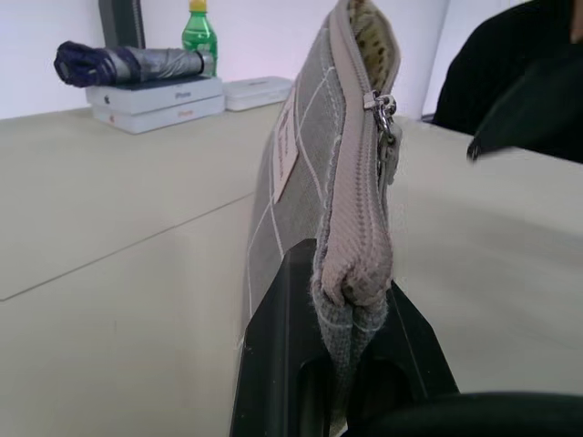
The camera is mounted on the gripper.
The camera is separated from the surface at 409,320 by 0.065 m.
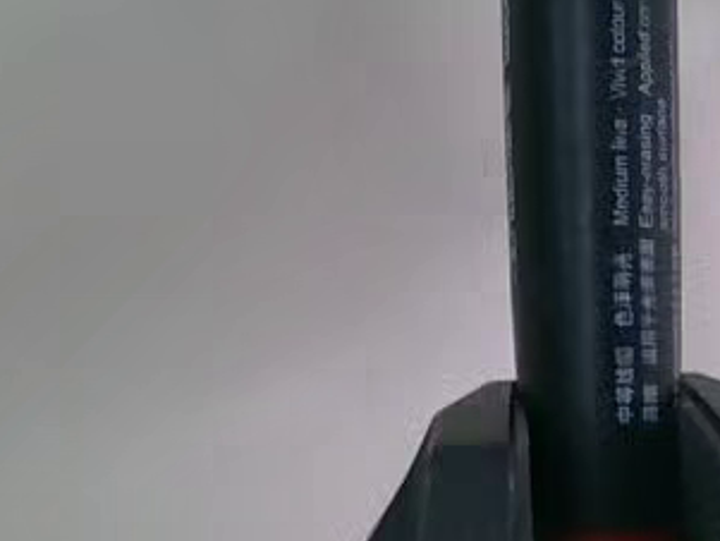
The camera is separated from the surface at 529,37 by 0.086 m.
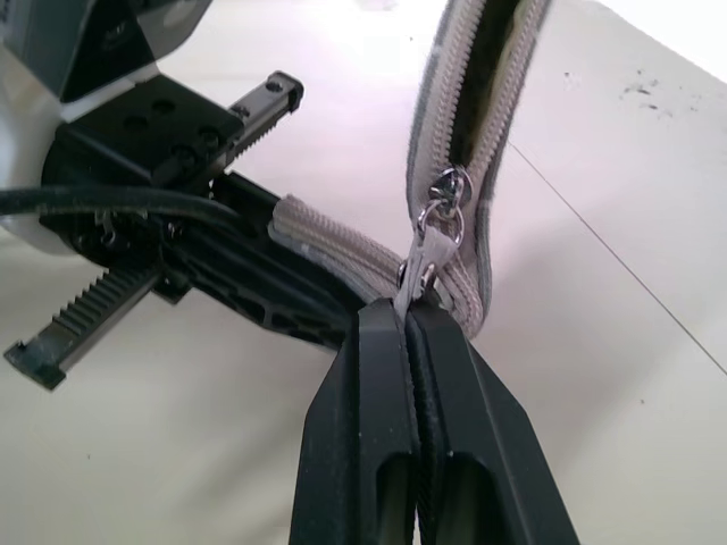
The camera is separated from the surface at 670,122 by 0.420 m.
